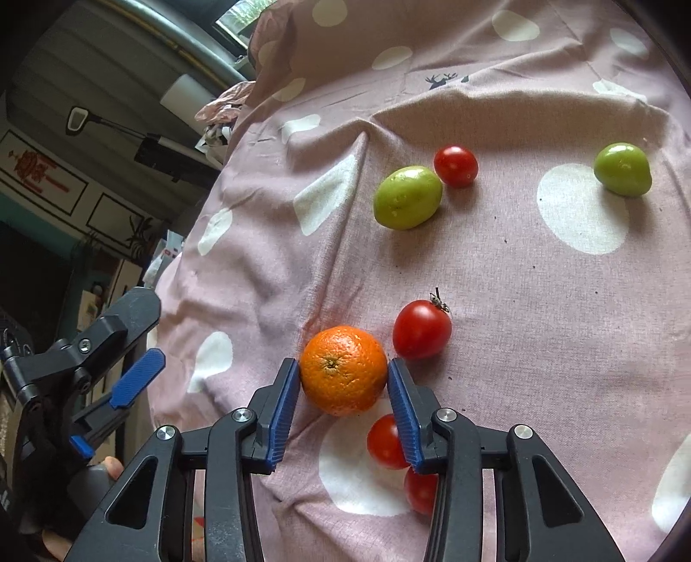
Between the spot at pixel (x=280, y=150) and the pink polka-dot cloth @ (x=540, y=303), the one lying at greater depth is the spot at pixel (x=280, y=150).
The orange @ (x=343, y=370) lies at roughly 10.7 cm from the camera.
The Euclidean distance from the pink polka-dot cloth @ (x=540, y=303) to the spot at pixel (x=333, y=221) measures 12.8 cm.
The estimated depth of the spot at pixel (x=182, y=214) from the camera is 176.1 cm.
